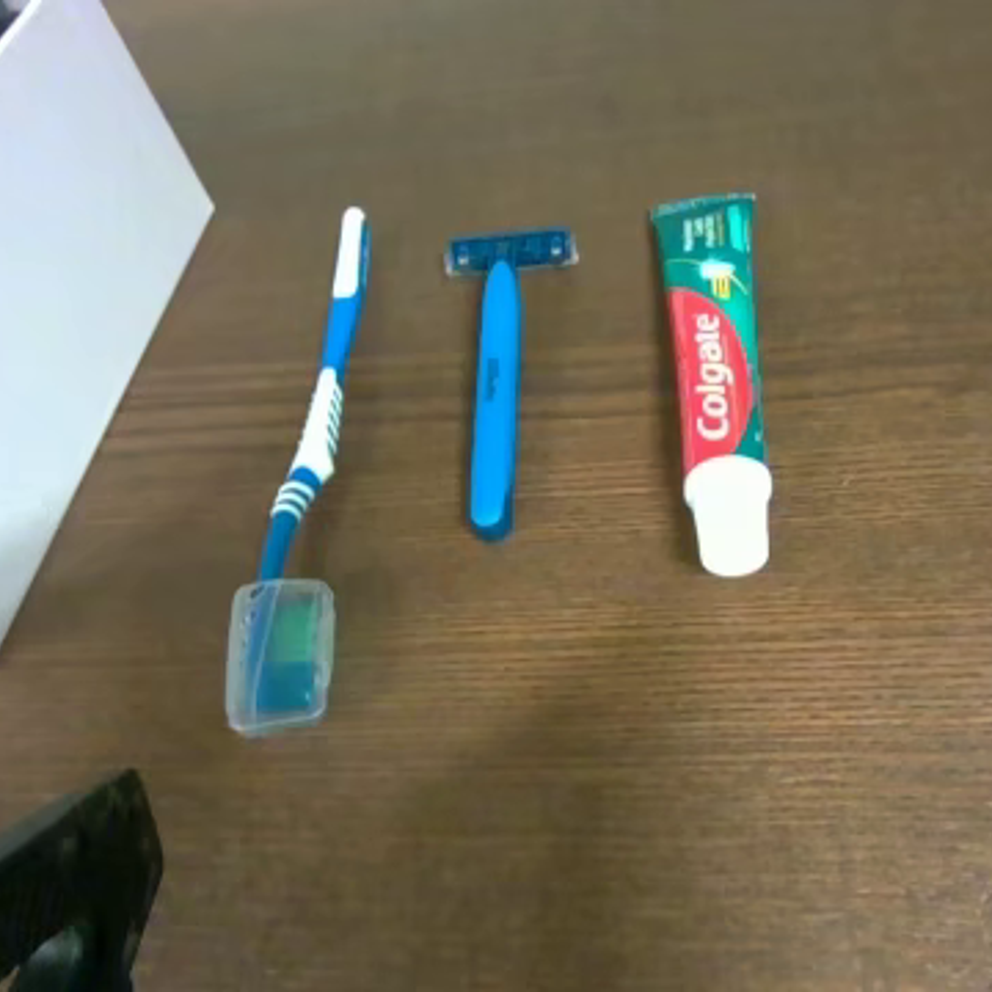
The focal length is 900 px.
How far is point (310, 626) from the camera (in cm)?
22.2
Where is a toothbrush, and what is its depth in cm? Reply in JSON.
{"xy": [312, 458], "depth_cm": 24.9}
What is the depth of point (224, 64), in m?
0.409
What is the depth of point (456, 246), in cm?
30.4
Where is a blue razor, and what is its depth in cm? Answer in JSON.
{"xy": [491, 257], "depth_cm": 29.9}
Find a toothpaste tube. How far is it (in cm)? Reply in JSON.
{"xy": [698, 224], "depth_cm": 28.4}
